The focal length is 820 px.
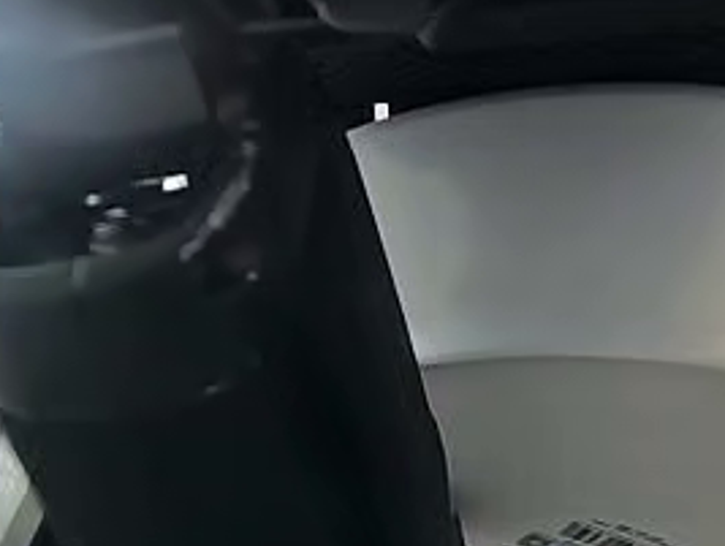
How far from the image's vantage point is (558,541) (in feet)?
0.446

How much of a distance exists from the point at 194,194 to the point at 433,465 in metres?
0.035

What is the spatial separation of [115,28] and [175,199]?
0.012 m

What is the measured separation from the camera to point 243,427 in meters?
0.057

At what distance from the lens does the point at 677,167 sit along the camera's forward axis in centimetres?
10.2

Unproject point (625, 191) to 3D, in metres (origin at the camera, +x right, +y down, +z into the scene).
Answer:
(0.034, -0.010, 0.102)

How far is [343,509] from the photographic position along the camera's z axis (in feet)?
0.203

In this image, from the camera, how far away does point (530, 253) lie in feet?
0.333

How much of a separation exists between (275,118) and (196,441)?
2.3 cm

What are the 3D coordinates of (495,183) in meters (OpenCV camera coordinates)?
(0.017, -0.011, 0.105)

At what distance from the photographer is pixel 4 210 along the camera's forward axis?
6.0 centimetres

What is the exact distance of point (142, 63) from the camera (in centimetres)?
5.6

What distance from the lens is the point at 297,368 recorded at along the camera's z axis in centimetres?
5.6

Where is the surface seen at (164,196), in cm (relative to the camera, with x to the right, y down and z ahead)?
(-1.3, -0.5, 5.8)

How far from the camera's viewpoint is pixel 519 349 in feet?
0.322
